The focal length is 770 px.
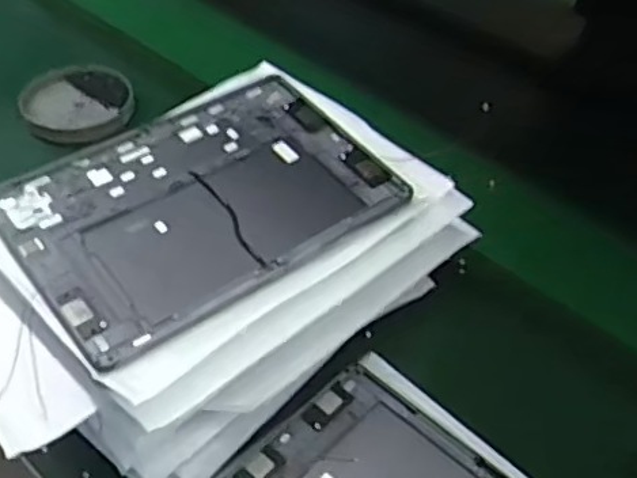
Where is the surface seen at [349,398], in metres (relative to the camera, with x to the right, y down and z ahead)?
(0.023, 0.119, 0.578)

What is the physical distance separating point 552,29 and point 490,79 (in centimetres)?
10.7

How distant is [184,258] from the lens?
0.502 metres

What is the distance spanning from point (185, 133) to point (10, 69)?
0.390 m

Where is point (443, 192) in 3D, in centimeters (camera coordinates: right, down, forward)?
(9.2, -3.5, 57.6)

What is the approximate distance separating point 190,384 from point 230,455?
110 mm

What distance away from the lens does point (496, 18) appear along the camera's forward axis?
3.798ft

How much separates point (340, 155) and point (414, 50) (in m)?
0.738

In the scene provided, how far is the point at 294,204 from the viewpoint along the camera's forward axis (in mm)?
548

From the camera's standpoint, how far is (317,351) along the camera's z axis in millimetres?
534

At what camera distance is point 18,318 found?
45.4cm

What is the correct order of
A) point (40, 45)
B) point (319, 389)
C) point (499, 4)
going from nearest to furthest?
point (319, 389) < point (40, 45) < point (499, 4)

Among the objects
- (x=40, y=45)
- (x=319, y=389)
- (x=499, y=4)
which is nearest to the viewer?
(x=319, y=389)

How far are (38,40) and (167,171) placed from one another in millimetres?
442

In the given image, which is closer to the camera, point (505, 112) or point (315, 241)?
point (315, 241)

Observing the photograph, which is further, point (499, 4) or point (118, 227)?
point (499, 4)

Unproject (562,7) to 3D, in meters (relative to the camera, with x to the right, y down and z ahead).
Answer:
(0.331, -0.314, 1.061)

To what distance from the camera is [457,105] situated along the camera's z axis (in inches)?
45.67

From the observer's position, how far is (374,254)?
0.527 m

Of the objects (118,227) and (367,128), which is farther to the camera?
(367,128)

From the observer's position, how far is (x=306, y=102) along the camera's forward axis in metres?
0.621

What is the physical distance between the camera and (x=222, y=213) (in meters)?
0.533

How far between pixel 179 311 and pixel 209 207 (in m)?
0.095
